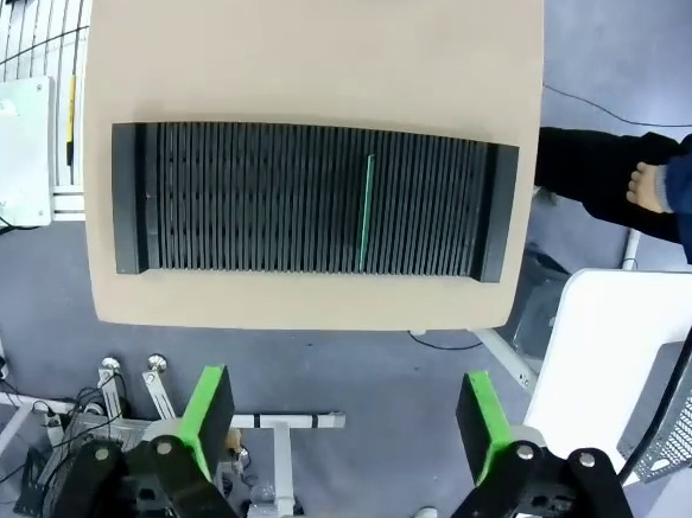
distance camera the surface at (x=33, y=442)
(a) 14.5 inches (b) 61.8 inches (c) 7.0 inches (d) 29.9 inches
b
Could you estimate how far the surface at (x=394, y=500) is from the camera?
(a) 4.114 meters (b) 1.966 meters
b
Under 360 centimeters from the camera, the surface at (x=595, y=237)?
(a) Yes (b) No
a
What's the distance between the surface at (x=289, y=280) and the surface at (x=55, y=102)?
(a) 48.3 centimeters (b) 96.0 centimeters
a
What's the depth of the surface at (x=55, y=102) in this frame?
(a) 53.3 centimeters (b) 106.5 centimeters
a
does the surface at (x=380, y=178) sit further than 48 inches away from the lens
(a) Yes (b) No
b
